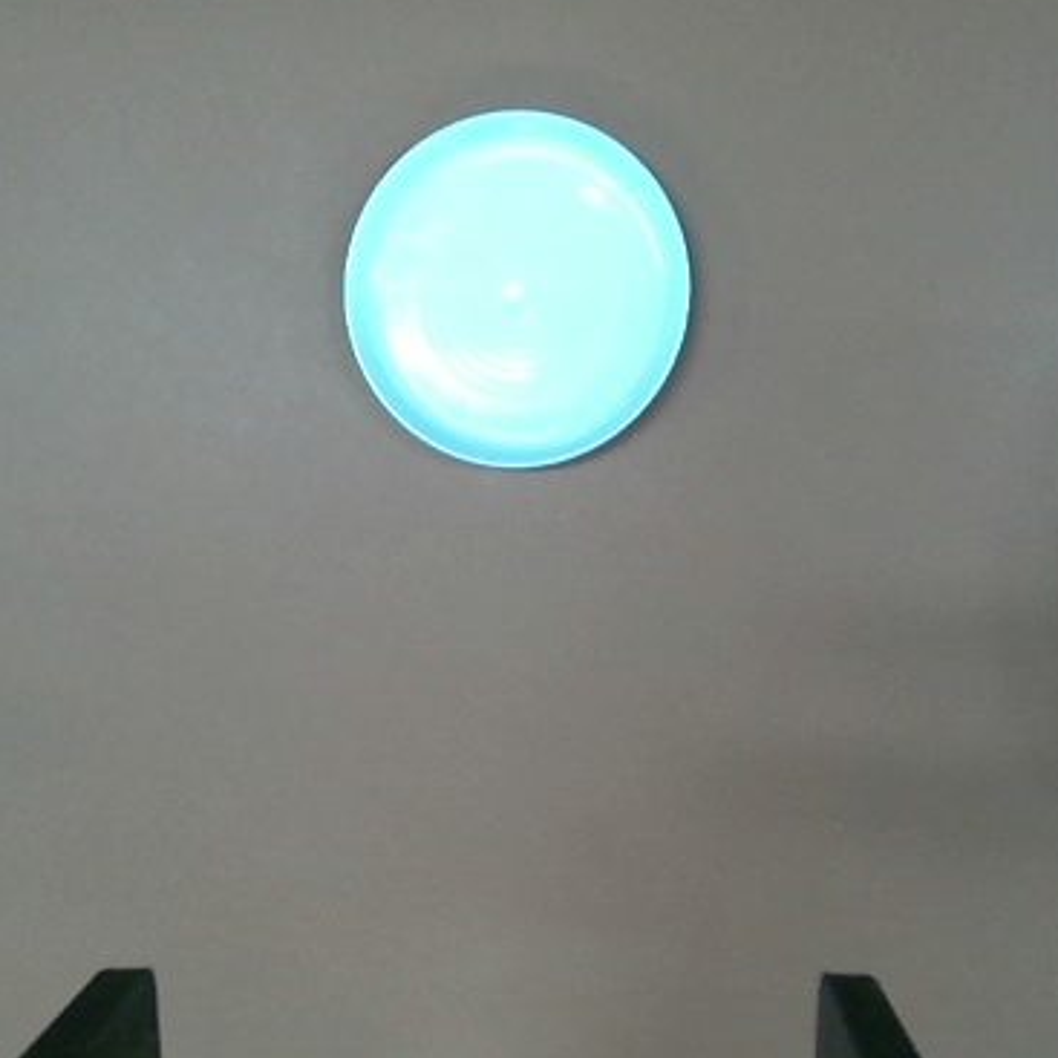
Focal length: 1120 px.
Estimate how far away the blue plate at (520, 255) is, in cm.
59.4
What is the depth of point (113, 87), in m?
0.62
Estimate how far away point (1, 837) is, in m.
0.68
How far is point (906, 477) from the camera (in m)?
0.61
